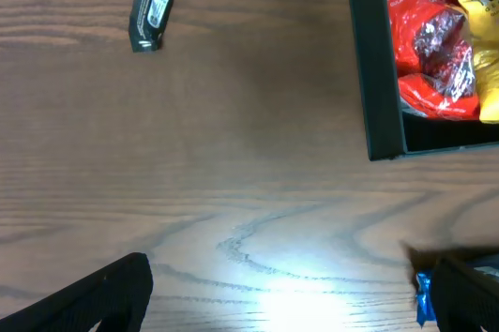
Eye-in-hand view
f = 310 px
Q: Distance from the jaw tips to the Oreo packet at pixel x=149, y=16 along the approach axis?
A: 241 millimetres
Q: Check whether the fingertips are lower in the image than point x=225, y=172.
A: yes
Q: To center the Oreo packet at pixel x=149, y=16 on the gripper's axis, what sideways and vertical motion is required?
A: 128 millimetres to the left / 72 millimetres up
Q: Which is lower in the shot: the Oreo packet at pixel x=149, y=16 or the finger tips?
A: the finger tips
